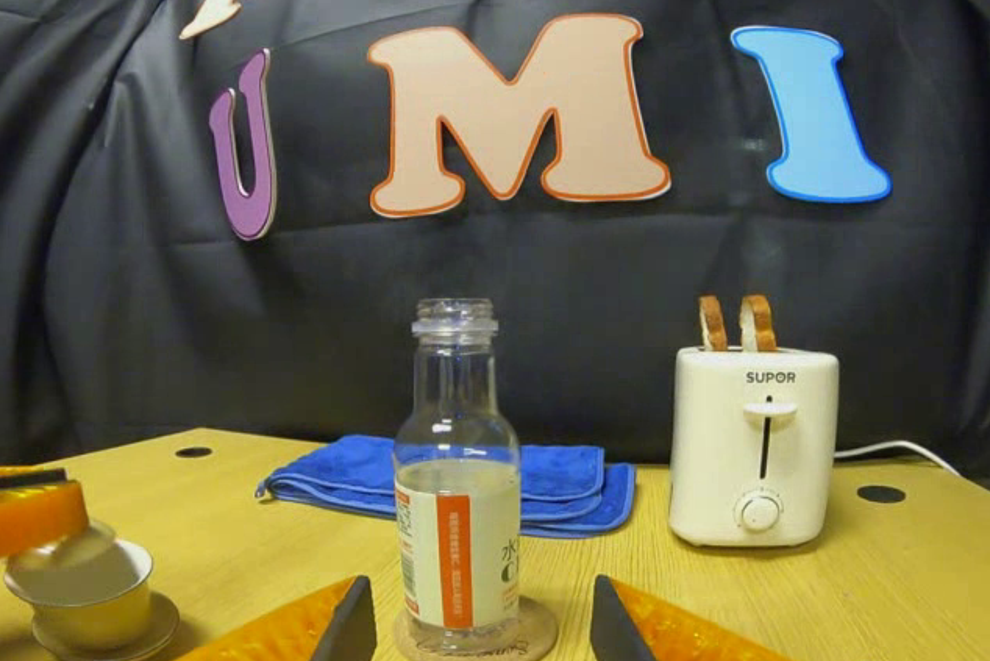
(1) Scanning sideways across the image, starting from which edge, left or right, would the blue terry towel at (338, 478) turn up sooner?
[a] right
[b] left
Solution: b
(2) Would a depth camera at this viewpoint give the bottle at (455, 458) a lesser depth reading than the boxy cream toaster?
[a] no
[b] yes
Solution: b
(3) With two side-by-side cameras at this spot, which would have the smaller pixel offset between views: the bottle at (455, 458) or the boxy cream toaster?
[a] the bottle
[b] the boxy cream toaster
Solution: b
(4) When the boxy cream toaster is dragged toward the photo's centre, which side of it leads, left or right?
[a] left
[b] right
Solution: a
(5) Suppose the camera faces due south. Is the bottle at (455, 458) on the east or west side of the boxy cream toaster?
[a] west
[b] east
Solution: b
